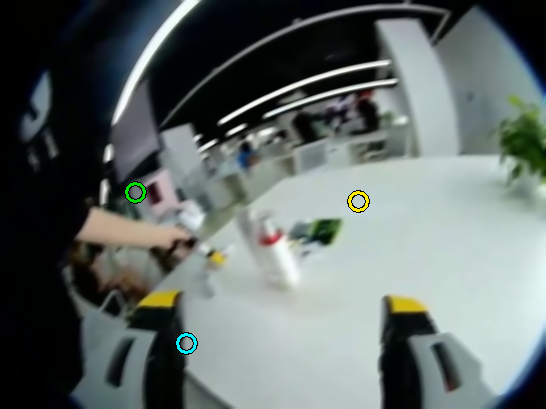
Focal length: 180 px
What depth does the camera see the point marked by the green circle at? ~3036 millimeters
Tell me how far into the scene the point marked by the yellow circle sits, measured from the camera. ~598 millimeters
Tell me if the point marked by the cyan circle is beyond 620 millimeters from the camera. Nope
